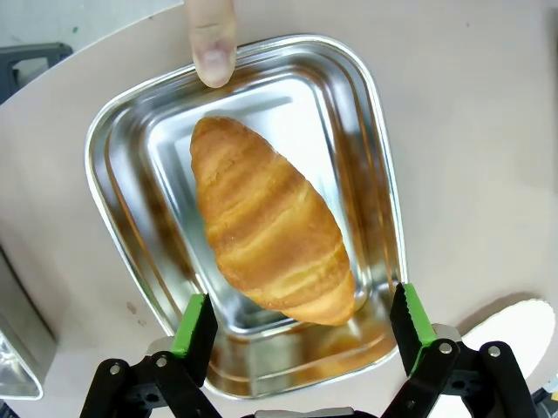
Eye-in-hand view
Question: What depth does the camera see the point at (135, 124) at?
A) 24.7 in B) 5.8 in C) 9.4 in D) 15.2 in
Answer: B

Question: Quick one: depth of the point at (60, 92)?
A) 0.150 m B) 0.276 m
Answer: A

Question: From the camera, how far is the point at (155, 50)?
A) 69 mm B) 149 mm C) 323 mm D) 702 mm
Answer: B

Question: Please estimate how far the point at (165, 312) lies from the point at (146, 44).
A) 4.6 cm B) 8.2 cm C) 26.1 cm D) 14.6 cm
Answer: D

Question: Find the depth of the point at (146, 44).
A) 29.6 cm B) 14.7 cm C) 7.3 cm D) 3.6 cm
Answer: B

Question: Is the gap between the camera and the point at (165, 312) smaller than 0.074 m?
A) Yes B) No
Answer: B

